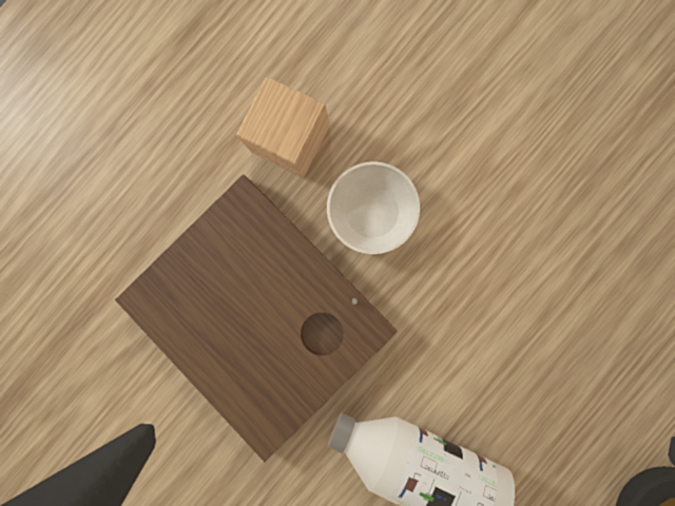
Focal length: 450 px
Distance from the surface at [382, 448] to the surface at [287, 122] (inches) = 10.8
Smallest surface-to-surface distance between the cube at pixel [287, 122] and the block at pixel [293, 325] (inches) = 0.9
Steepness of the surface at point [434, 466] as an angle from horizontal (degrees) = 31
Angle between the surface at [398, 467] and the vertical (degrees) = 81
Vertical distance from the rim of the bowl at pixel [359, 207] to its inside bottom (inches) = 1.0
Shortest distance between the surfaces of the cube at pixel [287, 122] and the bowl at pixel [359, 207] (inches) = 1.3
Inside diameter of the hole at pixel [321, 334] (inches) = 1.5
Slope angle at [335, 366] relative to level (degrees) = 0
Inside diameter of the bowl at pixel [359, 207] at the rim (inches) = 3.0
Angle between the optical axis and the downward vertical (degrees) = 4
